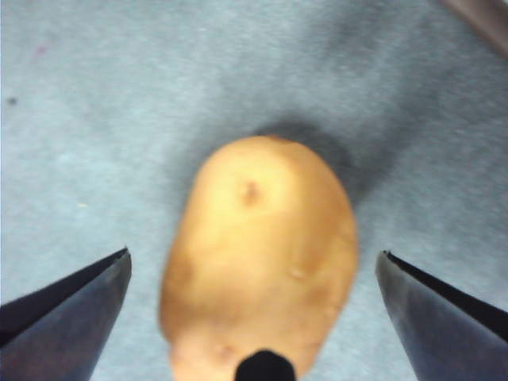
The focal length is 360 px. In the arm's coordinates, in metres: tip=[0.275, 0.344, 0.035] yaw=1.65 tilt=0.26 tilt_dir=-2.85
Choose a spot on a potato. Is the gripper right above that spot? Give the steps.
Potato: pixel (258, 254)
Spot straight below the gripper: (260, 258)
Error right in the image ≈ 0.001 m
Error up in the image ≈ 0.012 m
Image right, in the arm's axes = (cos(yaw), sin(yaw)) = (cos(1.65), sin(1.65)) = (-0.079, 0.997)
Image up, in the arm's axes = (-sin(yaw), cos(yaw)) = (-0.997, -0.079)
Move = error right × image right + error up × image up = 0.001 × (-0.079, 0.997) + 0.012 × (-0.997, -0.079) = (-0.012, 0.000) m
Goal = tip + move = (0.275, 0.344) + (-0.012, 0.000) = (0.263, 0.344) m
Distance to move = √((-0.012)² + 0.000²) = 0.012 m
Lined up (within 0.02 m)? 0.012 < 0.02, so yes
